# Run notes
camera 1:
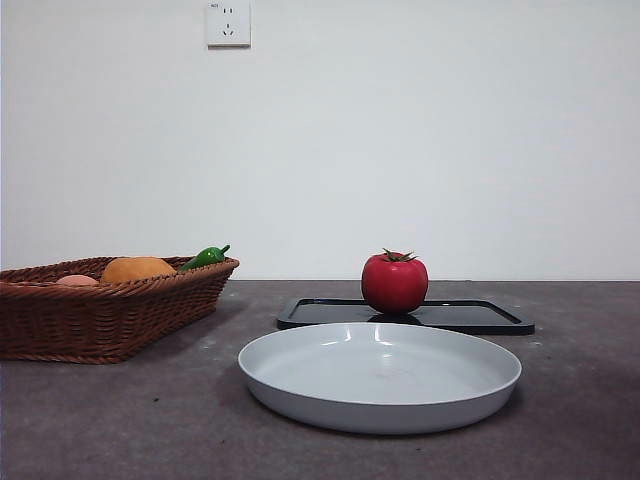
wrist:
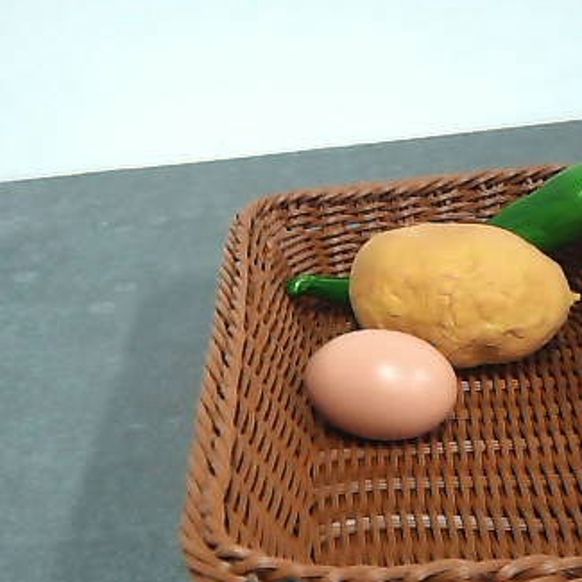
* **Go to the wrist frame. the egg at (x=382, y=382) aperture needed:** 5.8 centimetres
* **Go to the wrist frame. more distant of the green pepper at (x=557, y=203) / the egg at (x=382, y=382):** The green pepper
